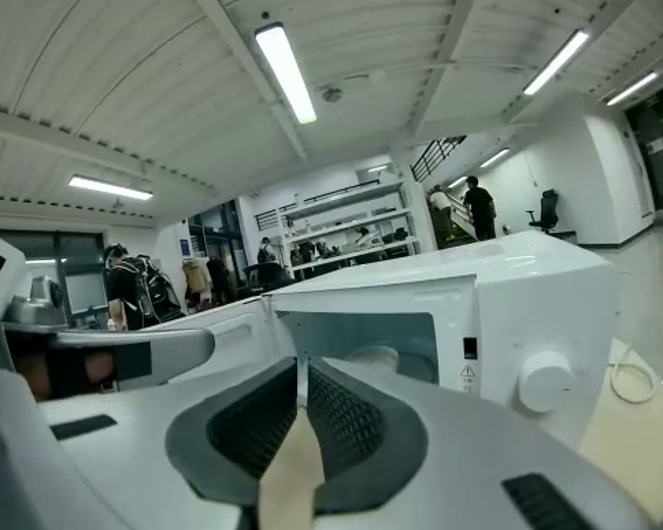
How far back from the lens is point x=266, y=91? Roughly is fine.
Seen from the camera, point x=266, y=91 lies at a depth of 1.5 metres.
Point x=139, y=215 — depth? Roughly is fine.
From the look of it, point x=139, y=215 is 3.1 metres from the camera.
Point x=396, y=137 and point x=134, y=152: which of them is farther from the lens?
Of the two, point x=396, y=137 and point x=134, y=152, the farther is point x=396, y=137.
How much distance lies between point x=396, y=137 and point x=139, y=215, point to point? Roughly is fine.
Point x=139, y=215 lies at a distance from point x=396, y=137 of about 5.2 metres.
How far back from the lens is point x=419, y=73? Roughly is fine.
Point x=419, y=73 has a depth from the camera of 1.8 metres.
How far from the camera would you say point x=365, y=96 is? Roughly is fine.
In camera coordinates, point x=365, y=96 has a depth of 2.1 metres.
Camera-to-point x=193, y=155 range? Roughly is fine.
In this image, the depth of point x=193, y=155 is roughly 2.2 metres.
